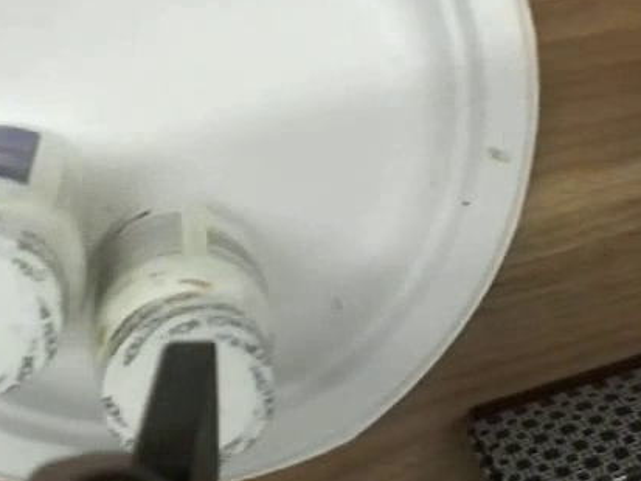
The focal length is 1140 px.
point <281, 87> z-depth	12.7 in.
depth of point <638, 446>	12.6 in.
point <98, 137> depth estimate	12.6 in.
